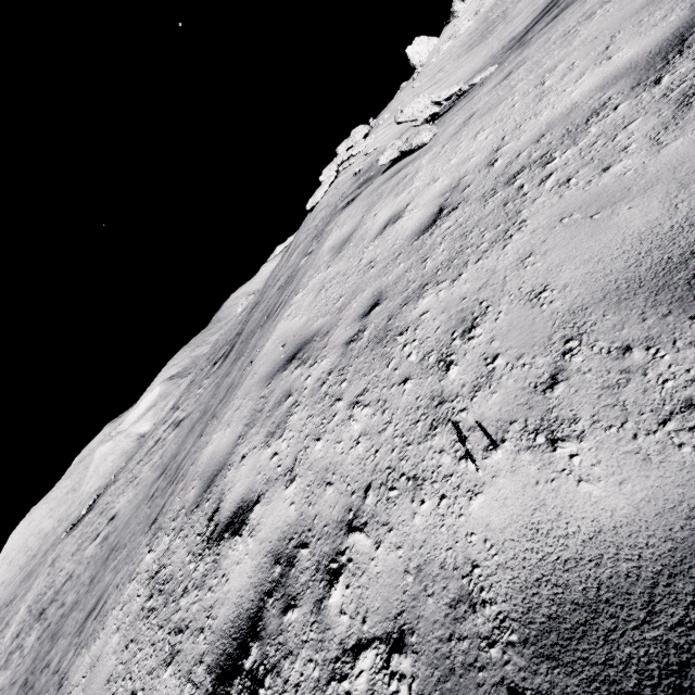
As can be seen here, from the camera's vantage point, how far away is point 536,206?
98.7 inches

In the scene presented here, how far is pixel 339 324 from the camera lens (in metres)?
3.88

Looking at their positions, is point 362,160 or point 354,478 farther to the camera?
point 362,160

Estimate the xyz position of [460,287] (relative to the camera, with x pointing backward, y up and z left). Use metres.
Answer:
(-2.50, 0.43, -0.82)

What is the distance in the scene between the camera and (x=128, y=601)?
378cm

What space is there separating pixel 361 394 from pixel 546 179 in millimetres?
2194

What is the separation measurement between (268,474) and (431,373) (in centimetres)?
177

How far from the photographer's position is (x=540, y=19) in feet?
41.3

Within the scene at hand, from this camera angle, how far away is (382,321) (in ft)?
10.1

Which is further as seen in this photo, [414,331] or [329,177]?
[329,177]

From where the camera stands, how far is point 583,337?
5.11ft

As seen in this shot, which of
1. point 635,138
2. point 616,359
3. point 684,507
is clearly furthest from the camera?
point 635,138

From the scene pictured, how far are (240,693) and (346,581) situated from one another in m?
0.88

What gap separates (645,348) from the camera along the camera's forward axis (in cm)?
134

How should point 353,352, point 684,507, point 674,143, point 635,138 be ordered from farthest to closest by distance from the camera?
point 353,352
point 635,138
point 674,143
point 684,507

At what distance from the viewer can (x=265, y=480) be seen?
3023 millimetres

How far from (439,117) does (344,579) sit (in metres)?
10.3

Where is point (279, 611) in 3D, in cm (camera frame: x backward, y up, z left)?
(-199, -152, 39)

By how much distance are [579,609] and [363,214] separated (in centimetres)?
596

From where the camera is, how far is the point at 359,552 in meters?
1.81

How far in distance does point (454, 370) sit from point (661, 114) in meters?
2.09

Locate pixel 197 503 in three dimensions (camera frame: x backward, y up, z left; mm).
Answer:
(-3926, -1760, 1699)
